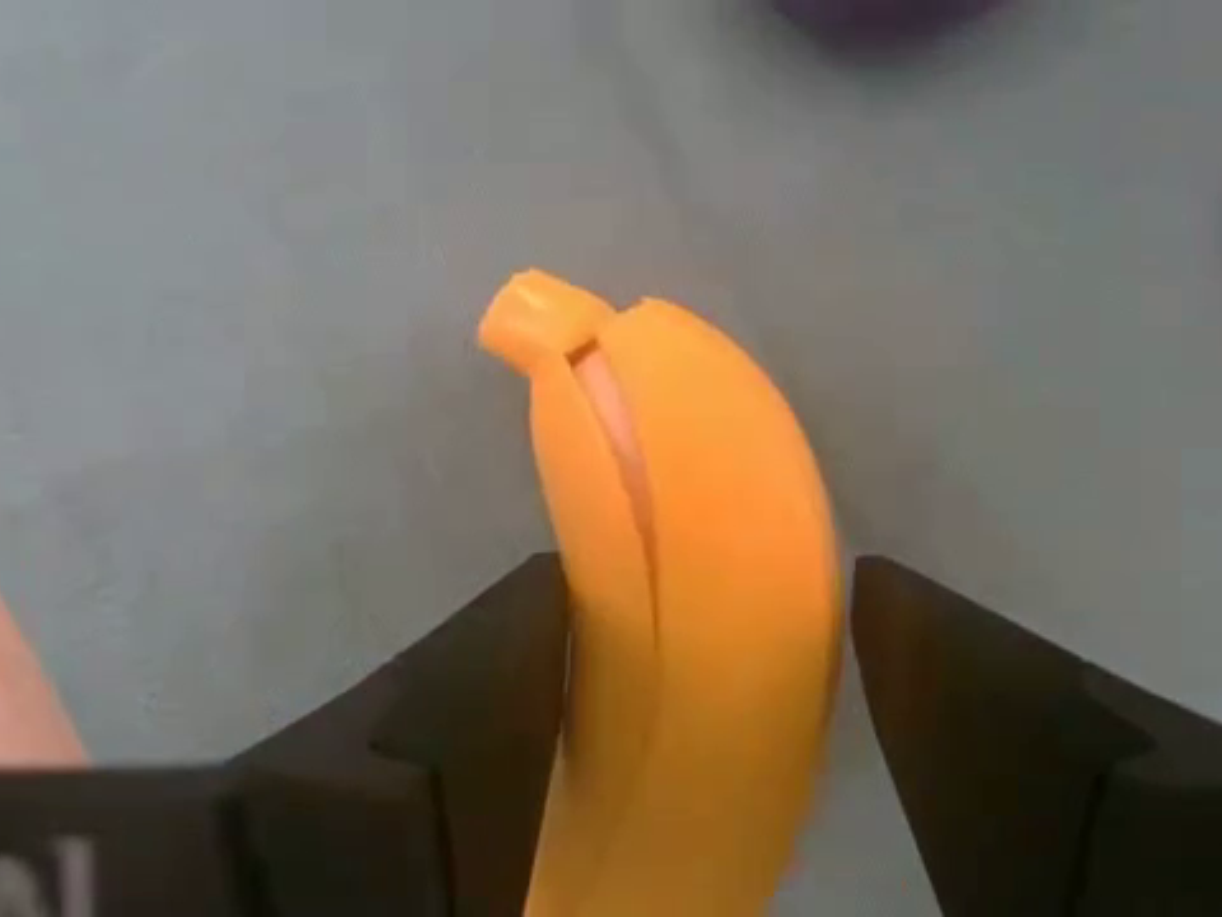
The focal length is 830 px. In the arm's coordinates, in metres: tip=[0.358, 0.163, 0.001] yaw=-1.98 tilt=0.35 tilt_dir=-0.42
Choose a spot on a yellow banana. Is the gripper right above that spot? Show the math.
Yellow banana: at (678, 561)
Spot straight below the gripper: (728, 595)
Gap right in the image ~ -0.007 m
Gap up in the image ~ 0.007 m
Image right, in the arm's axes = (cos(yaw), sin(yaw)) = (cos(-1.98), sin(-1.98)) = (-0.398, -0.917)
Image up, in the arm's axes = (-sin(yaw), cos(yaw)) = (0.917, -0.398)
Move = gap right * image right + gap up * image up = -0.007 * (-0.398, -0.917) + 0.007 * (0.917, -0.398) = (0.009, 0.004) m
New position = tip + move = (0.358, 0.163) + (0.009, 0.004) = (0.367, 0.167) m
Length of the move = sqrt(0.009**2 + 0.004**2) = 0.010 m
Lined up (within 0.02 m)? 0.010 < 0.02, so yes
